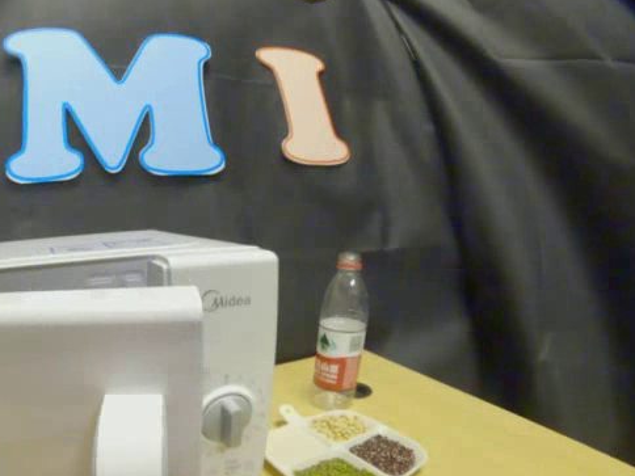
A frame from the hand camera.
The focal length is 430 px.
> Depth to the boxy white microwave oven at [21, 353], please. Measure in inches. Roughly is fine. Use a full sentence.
The camera sees the boxy white microwave oven at [21, 353] at a depth of 4 inches.
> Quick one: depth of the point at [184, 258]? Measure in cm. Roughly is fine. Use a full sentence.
Along the camera's viewing axis, the point at [184, 258] is 23 centimetres out.
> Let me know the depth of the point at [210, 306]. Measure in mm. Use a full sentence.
The camera sees the point at [210, 306] at a depth of 246 millimetres.
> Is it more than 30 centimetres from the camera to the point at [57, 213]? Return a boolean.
True
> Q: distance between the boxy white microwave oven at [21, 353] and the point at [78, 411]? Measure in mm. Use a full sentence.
The boxy white microwave oven at [21, 353] and the point at [78, 411] are 31 millimetres apart.
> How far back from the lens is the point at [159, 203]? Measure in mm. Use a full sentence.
The point at [159, 203] sits 648 millimetres from the camera.
